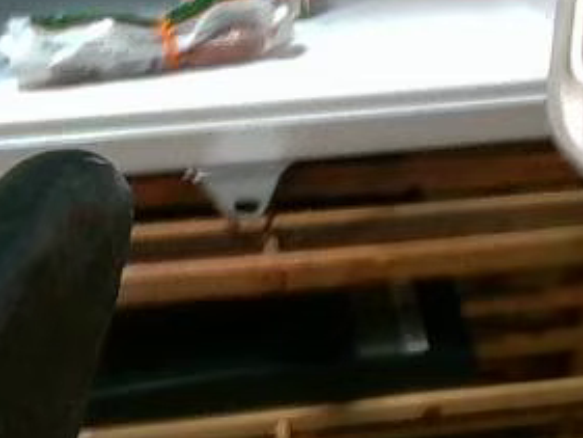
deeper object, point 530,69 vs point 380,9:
point 380,9
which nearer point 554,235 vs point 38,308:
point 38,308
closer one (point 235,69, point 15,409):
point 15,409
